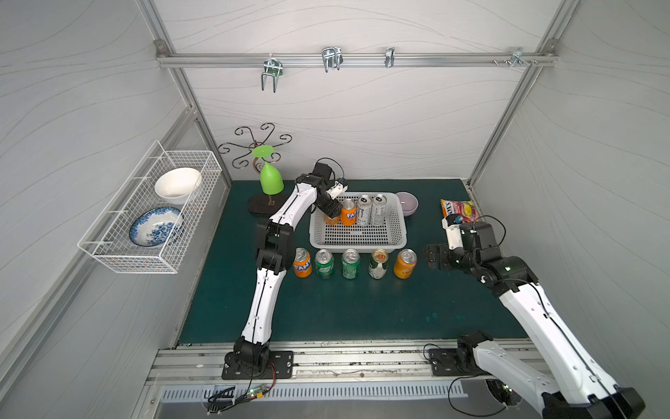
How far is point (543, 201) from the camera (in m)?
0.847
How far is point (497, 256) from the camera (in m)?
0.560
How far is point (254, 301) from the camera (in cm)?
65.5
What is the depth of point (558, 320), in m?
0.447
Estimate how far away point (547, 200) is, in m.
0.838
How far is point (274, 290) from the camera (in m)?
0.660
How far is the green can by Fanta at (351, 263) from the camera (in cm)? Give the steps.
Actual size ≈ 11.7 cm
Edge pixels: (351, 247), (351, 279)
Size in pixels = 279 - 247 = 32 px
Focal length ≈ 260 px
Depth = focal length * actual size / size in pixels = 260 * 11.7 / 32 = 95.1 cm
